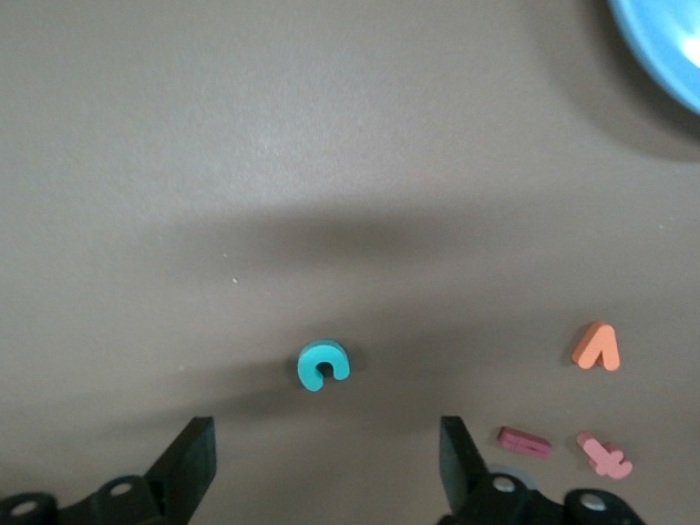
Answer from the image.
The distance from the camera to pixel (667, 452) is 236 millimeters.
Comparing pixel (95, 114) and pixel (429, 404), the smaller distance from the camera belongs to pixel (95, 114).
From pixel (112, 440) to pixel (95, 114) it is 157 millimeters.
